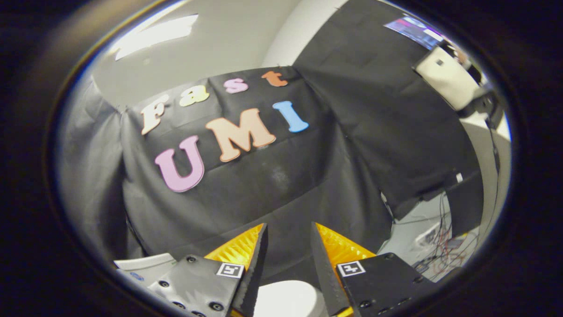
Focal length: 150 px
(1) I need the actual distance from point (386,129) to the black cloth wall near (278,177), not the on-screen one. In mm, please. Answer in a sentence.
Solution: As the crow flies, point (386,129) to the black cloth wall near (278,177) is 790 millimetres.
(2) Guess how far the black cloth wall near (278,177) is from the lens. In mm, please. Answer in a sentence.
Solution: Measured from the camera, the black cloth wall near (278,177) is 768 millimetres away.
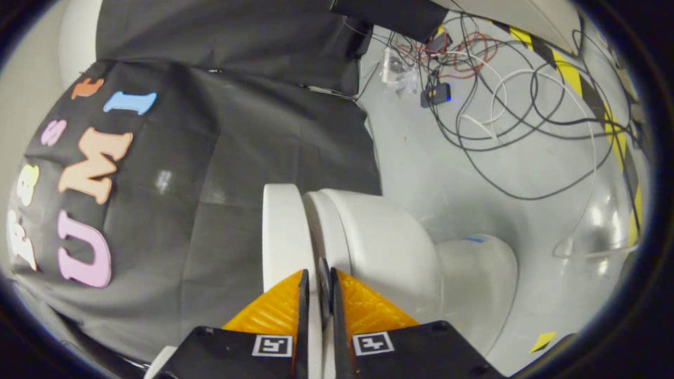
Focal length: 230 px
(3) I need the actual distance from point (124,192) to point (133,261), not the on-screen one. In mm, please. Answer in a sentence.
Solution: As the crow flies, point (124,192) to point (133,261) is 267 millimetres.
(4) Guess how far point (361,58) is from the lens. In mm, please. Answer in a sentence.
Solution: Measured from the camera, point (361,58) is 1038 millimetres away.
